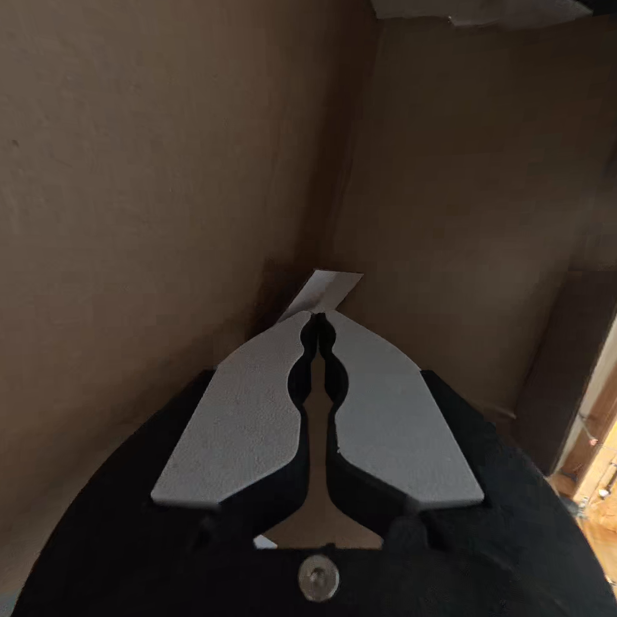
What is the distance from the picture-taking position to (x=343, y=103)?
0.154 meters

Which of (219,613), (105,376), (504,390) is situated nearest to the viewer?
(219,613)

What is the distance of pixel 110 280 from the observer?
0.088 metres

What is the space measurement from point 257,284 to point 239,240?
0.86 inches

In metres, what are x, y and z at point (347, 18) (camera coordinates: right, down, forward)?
(0.015, -0.106, 0.138)

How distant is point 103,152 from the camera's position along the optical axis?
79mm

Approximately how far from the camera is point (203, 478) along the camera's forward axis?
2.58 inches

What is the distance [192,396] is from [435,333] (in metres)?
0.110

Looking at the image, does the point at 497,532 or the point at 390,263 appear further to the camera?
the point at 390,263

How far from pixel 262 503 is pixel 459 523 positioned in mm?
36

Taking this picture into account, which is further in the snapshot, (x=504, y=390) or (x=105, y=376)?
(x=504, y=390)

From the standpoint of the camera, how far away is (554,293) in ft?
0.415

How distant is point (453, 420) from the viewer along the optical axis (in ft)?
0.254

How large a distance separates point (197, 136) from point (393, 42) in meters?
0.110

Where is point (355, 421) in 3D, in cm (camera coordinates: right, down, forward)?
(1.1, 2.7, 7.8)

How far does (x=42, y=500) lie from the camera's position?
0.287 ft

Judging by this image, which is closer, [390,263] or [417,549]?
[417,549]

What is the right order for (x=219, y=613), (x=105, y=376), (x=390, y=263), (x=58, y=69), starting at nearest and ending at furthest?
1. (x=219, y=613)
2. (x=58, y=69)
3. (x=105, y=376)
4. (x=390, y=263)

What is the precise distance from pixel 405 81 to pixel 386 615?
179mm

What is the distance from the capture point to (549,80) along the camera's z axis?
12.5 centimetres

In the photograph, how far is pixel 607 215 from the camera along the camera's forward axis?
0.343 feet

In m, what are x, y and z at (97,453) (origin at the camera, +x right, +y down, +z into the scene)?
(-0.060, 0.042, 0.098)

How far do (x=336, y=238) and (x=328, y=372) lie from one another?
0.295ft
